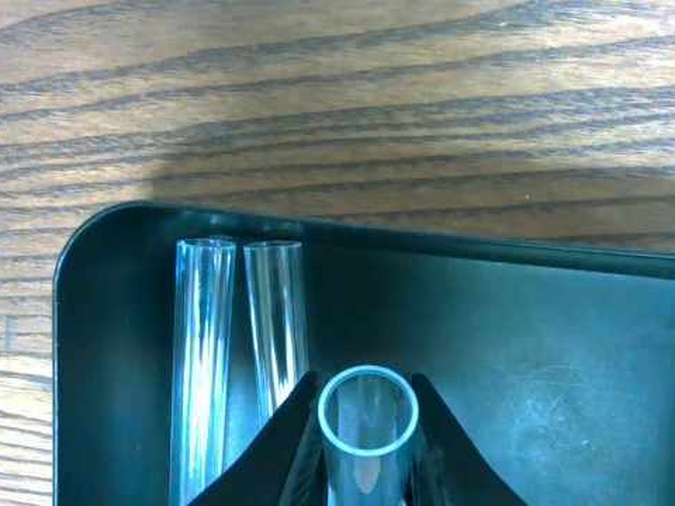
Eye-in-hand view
[request] Does dragging the black tray at (618, 363) rightward take it away from the middle of the image?
[reply] yes
[request] Which gripper side, left or right, should face the test tube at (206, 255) for a sideways push, as the camera sees it?
[reply] left
[request] Does the right half of the photo contain more or less of the black tray at (618, 363) than the left half?
[reply] more
[request] If the left side of the image is trimmed away right up to the gripper, is the test tube removed?
[reply] yes
